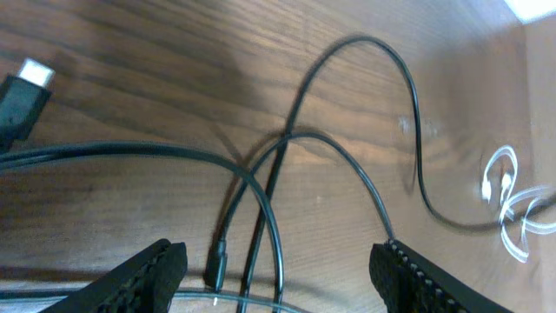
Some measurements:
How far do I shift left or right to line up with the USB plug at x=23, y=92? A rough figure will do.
Left by 101 mm

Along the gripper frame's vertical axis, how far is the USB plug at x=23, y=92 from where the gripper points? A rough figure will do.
Up by 46 mm

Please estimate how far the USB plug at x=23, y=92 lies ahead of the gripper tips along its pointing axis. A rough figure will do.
40 mm

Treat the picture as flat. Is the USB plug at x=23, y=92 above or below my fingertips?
Above

